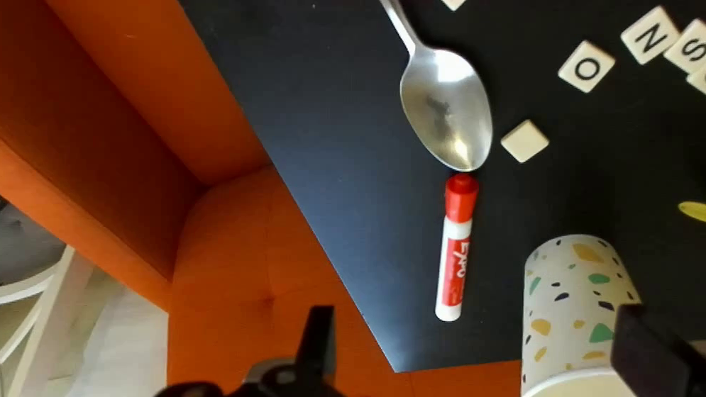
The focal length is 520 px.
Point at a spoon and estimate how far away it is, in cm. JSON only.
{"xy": [448, 105], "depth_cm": 26.3}
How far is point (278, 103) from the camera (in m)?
0.286
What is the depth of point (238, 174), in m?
0.882
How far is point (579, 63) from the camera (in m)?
0.250
